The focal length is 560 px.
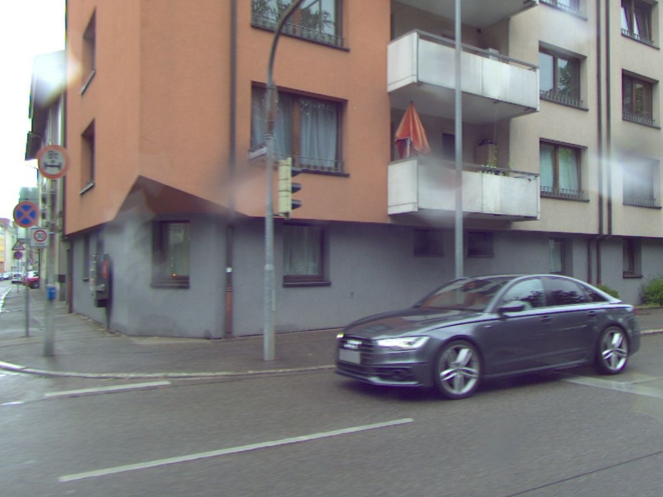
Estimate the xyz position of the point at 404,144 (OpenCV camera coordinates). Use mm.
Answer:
(1705, -2346, 13001)

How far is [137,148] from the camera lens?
10125mm

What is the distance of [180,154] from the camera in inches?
414

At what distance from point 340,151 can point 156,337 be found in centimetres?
549

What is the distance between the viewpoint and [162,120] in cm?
1032

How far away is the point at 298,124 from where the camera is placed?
12356mm

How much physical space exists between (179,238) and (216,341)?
8.46 feet

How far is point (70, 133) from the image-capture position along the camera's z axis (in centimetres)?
1725

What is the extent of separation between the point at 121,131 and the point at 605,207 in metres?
14.6

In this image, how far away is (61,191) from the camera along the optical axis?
18844mm

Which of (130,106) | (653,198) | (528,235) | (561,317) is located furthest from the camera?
(653,198)

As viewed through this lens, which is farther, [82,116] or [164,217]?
[82,116]

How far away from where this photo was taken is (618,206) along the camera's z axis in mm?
18241

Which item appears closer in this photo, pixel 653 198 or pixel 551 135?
pixel 551 135

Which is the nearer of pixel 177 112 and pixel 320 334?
pixel 177 112

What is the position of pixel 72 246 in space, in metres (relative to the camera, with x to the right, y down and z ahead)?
(-8.47, -0.08, 18.46)

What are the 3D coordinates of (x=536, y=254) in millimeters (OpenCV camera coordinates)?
(6153, 187, 16586)

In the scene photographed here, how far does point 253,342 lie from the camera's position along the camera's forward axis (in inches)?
441

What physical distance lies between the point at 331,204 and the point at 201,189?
2918 millimetres

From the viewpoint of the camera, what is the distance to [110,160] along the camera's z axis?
11943 mm

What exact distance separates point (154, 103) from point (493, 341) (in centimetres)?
730

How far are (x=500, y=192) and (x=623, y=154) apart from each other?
799 centimetres

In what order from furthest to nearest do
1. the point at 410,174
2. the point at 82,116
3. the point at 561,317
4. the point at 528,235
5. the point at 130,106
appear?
the point at 528,235 > the point at 82,116 > the point at 410,174 > the point at 130,106 > the point at 561,317
